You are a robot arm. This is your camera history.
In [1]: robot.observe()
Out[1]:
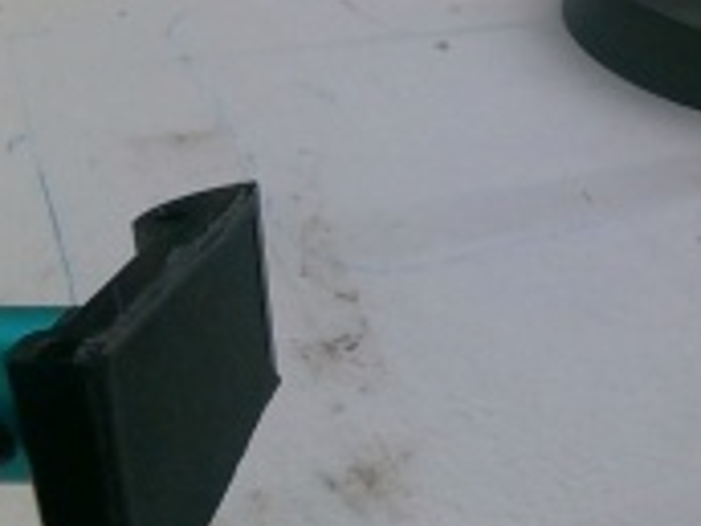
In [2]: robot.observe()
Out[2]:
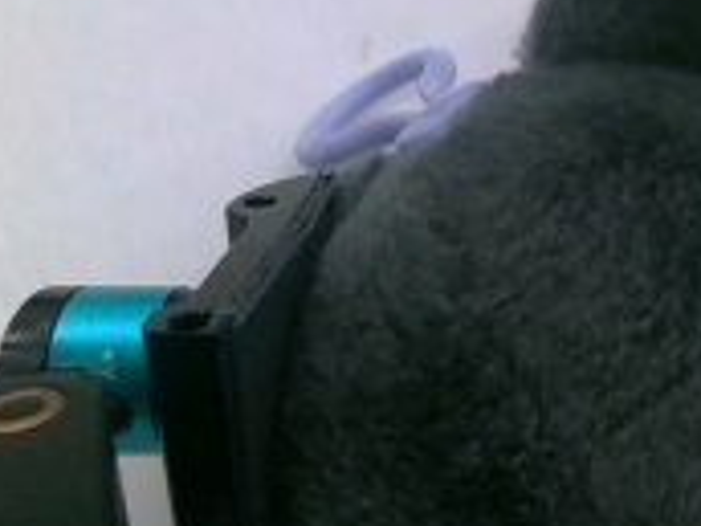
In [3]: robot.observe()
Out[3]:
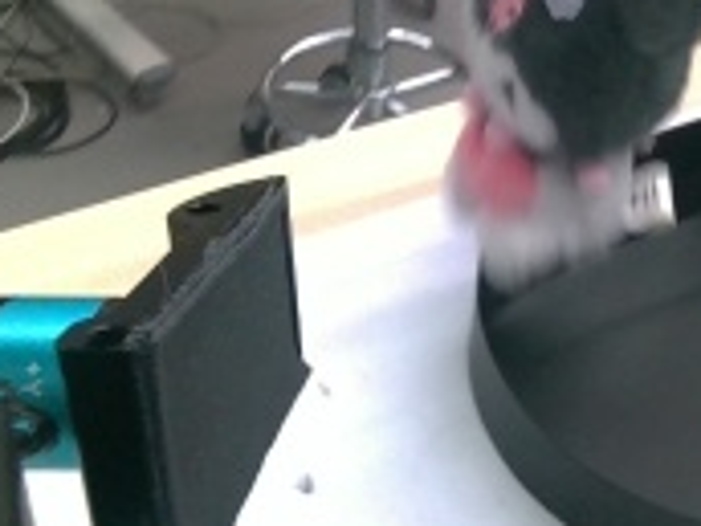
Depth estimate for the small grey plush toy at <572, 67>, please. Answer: 21.4 centimeters from the camera.
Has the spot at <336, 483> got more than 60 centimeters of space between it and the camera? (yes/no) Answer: no
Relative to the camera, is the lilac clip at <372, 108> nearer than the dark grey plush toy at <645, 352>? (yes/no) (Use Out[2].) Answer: no
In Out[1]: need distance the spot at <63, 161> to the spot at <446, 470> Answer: It comes to 15.0 centimeters.
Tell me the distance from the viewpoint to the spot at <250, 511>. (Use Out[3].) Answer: 25.0 centimeters, roughly.
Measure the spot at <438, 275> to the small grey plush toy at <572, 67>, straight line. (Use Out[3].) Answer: Roughly 11.5 centimeters.
